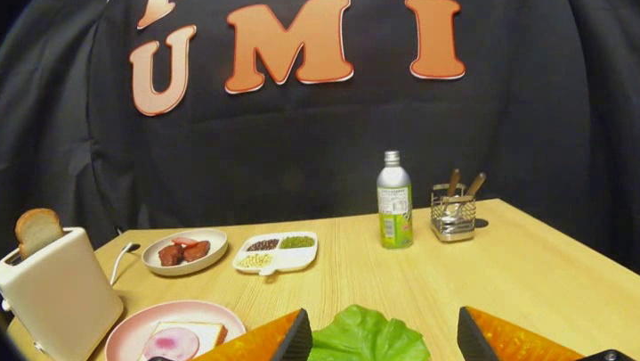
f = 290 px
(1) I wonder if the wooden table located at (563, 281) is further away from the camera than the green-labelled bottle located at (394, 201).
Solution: no
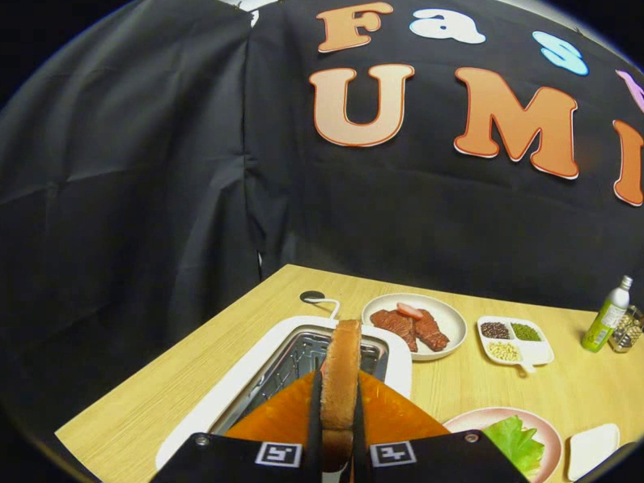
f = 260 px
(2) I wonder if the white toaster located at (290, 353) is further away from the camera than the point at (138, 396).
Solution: no
